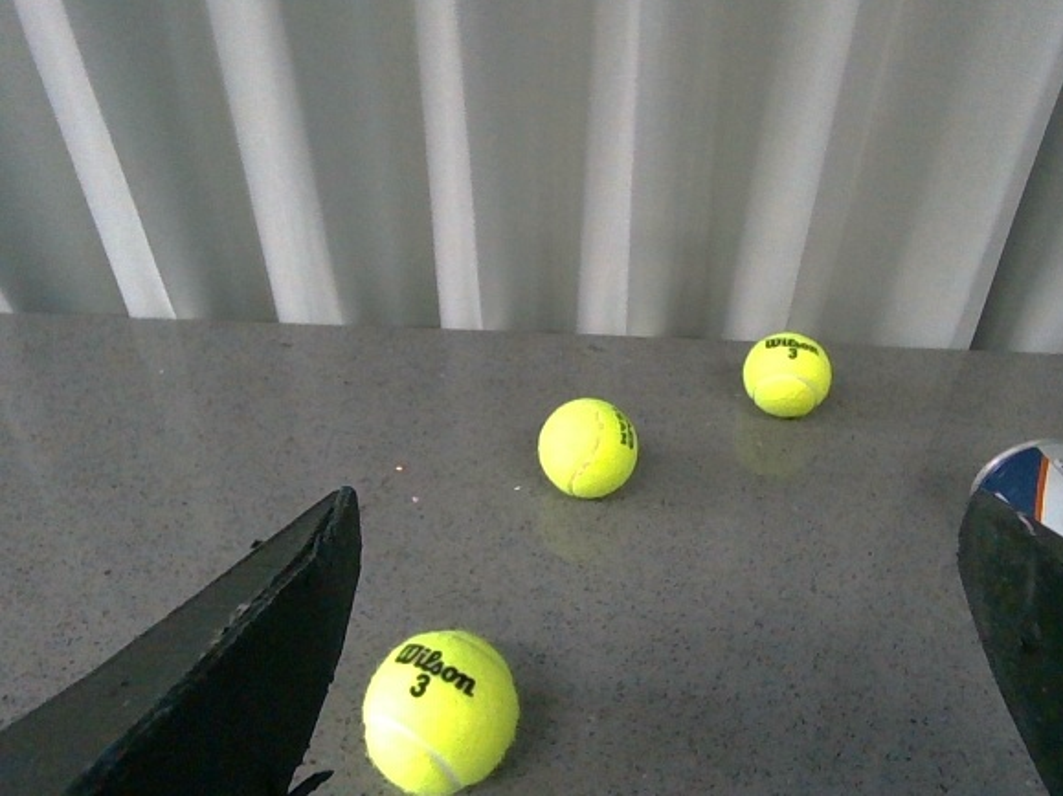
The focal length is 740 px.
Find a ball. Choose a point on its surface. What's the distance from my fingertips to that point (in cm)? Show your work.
Where the fingertips would meet: at (650, 521), depth ≈ 10.2 cm
Ball: at (443, 699), depth ≈ 30.6 cm
Ahead = object depth − fingertip depth = 30.6 − 10.2 = 20.4 cm
Right of the fingertips ≈ -6.9 cm
Down from the fingertips ≈ 11.9 cm
Total distance = √(ahead² + right² + down²) = √(20.4² + (-6.9)² + 11.9²) = 24.6 cm
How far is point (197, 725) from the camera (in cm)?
6.5
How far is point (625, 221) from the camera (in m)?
0.641
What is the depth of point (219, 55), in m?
0.568
